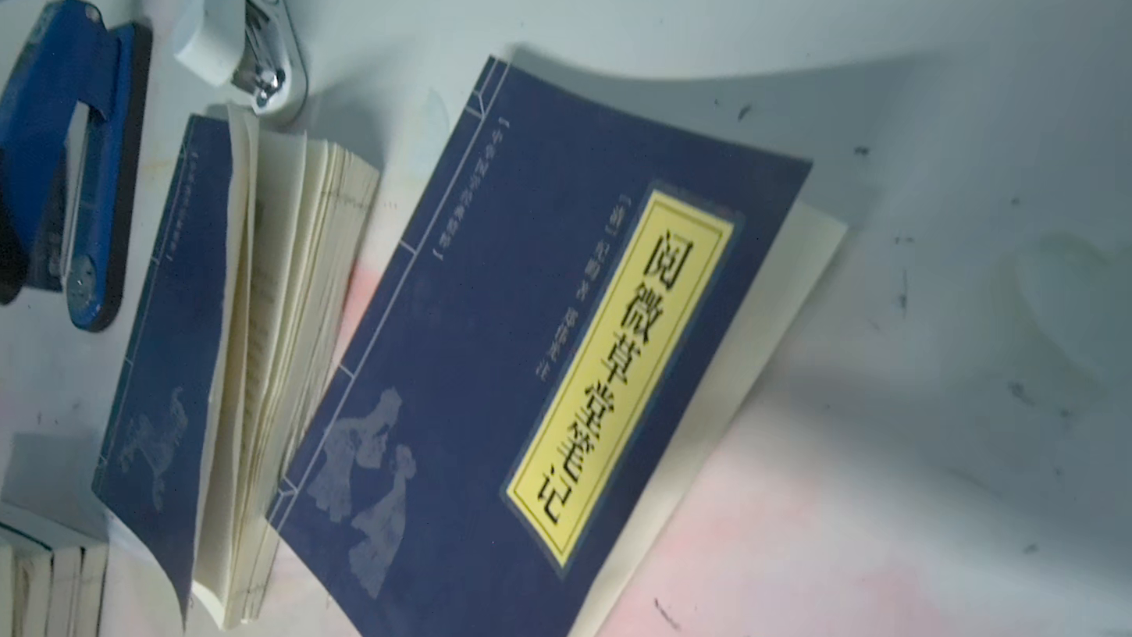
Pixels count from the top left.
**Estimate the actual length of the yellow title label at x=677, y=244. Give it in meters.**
0.096

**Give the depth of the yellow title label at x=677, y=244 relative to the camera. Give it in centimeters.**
14.1

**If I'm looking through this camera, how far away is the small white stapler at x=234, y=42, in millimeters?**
208

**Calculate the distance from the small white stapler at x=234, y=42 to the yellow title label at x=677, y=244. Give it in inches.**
7.7

